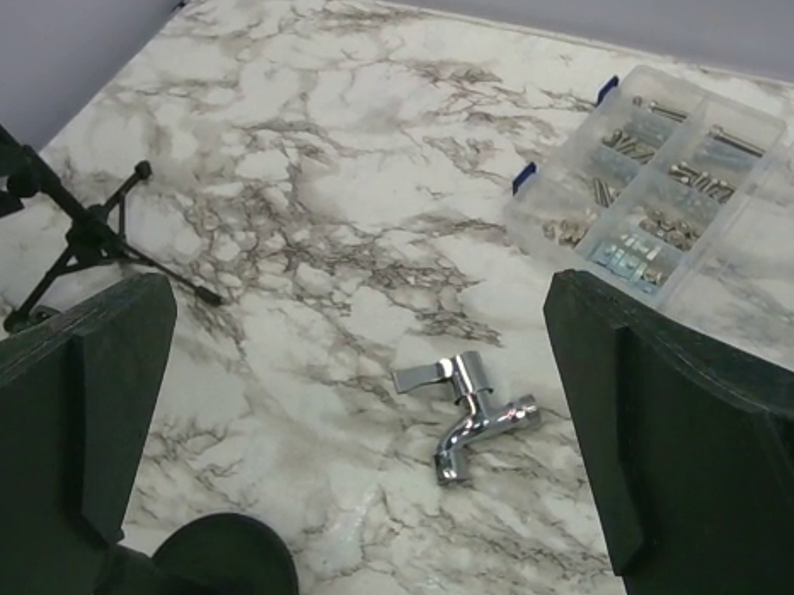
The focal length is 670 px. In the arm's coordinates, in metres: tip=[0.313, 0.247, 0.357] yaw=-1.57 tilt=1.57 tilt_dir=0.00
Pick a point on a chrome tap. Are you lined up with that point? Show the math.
Chrome tap: pixel (469, 410)
Going straight down, the gripper lands at: (484, 583)
Error right in the picture ≈ 0.002 m
Error up in the picture ≈ 0.100 m
Picture right, in the arm's axes = (cos(yaw), sin(yaw)) = (cos(-1.57), sin(-1.57)) = (0.001, -1.000)
Picture up, in the arm's axes = (-sin(yaw), cos(yaw)) = (1.000, 0.001)
Move = error right × picture right + error up × picture up = 0.002 × (0.001, -1.000) + 0.100 × (1.000, 0.001) = (0.100, -0.002) m
Goal = tip + move = (0.313, 0.247) + (0.100, -0.002) = (0.413, 0.245) m
Distance to move = √(0.100² + (-0.002)²) = 0.100 m
Lined up (within 0.02 m)? 0.100 ≥ 0.02, so no
